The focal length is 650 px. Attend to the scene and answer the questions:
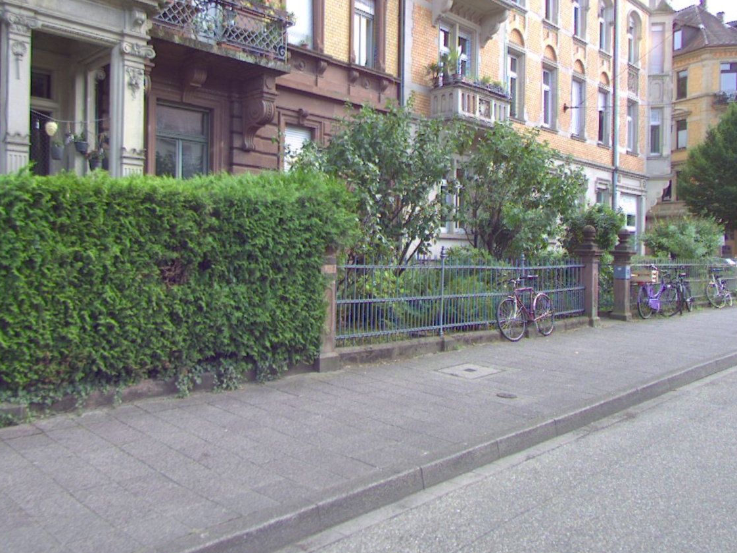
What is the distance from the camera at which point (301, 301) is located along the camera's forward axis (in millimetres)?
7076

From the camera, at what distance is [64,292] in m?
5.18

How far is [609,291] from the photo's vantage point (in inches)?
616

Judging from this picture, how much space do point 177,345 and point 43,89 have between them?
306 inches

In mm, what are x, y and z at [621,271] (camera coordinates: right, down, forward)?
(5236, -125, 14272)

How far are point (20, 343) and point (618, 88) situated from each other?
28.9m

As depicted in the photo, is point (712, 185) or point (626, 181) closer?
point (626, 181)

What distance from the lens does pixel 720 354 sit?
1006 cm

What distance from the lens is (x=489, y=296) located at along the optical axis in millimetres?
10659

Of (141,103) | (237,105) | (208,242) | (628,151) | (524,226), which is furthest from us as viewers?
(628,151)

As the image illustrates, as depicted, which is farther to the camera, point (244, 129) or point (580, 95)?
point (580, 95)

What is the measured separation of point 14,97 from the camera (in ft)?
27.8

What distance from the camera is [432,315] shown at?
9267 millimetres

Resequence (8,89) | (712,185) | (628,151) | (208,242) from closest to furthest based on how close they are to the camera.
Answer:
(208,242)
(8,89)
(628,151)
(712,185)

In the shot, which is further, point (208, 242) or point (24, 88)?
point (24, 88)

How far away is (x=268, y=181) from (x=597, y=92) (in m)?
23.5

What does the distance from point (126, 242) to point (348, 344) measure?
3.83 metres

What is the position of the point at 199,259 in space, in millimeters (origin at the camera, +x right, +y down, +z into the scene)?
(-1642, -159, 6182)

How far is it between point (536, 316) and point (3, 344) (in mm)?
8525

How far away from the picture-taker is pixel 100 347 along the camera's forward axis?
5453mm

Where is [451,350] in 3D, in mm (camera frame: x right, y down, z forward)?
(1129, 974, 9286)

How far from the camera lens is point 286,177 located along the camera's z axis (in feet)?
24.5

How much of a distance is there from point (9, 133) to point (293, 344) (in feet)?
16.5
